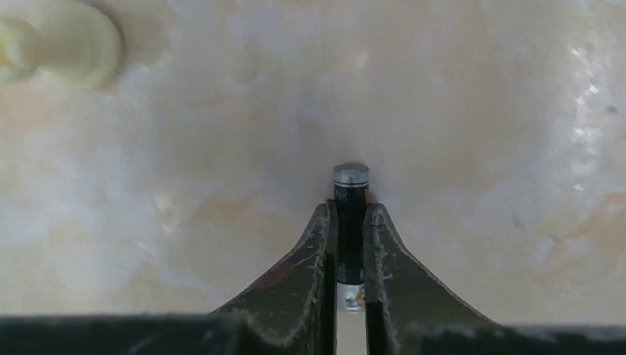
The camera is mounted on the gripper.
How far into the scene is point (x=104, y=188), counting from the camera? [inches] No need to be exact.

It's roughly 6 inches from the lens.

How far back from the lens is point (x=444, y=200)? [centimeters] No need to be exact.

Roughly 15 centimeters from the viewpoint.

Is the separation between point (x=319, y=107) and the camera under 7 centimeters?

No

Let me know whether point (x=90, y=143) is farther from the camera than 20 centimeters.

No

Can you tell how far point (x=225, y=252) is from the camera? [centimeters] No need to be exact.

Its depth is about 16 centimeters.

